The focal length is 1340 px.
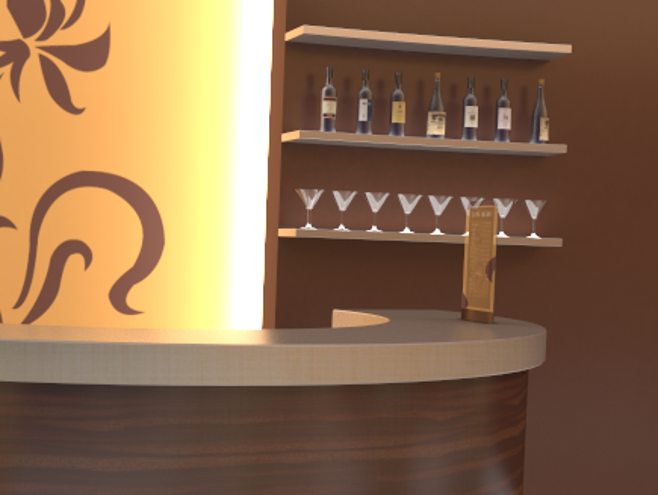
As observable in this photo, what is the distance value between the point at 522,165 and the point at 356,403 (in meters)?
3.16

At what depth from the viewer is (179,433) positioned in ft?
10.5

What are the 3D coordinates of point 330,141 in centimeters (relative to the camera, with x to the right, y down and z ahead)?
(0, -46, 592)

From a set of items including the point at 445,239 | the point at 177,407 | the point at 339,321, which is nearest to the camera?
the point at 177,407

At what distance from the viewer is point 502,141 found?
20.2 feet

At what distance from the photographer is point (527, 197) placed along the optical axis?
20.8ft

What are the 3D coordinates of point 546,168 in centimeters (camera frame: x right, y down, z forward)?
(102, -37, 637)

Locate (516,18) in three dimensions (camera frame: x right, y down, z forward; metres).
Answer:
(0.87, -1.06, 6.33)

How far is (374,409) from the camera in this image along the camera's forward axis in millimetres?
3434

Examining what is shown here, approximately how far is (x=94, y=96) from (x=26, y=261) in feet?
2.79

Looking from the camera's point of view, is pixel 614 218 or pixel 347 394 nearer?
pixel 347 394

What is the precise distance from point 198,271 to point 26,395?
354 cm

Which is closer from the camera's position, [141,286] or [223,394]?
[223,394]

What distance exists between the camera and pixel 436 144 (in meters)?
5.99

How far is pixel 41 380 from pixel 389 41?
325cm

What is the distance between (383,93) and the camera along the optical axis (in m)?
6.18

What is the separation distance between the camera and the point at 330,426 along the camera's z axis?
11.0 feet

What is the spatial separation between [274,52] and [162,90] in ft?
2.28

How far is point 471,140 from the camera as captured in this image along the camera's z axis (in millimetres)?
6124

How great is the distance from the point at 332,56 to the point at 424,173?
68 centimetres

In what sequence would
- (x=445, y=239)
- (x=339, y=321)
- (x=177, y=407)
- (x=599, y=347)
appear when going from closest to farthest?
(x=177, y=407), (x=339, y=321), (x=445, y=239), (x=599, y=347)

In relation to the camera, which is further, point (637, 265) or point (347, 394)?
point (637, 265)

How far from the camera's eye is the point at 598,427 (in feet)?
21.1
